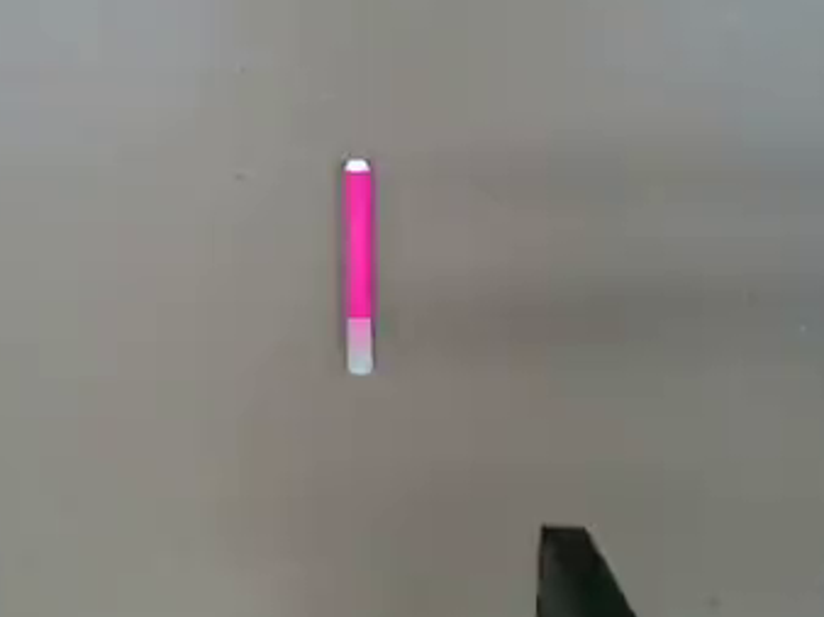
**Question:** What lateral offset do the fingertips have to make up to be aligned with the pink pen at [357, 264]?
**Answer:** 0.026 metres to the right.

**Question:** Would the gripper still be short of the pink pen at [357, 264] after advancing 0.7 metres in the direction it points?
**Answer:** No.

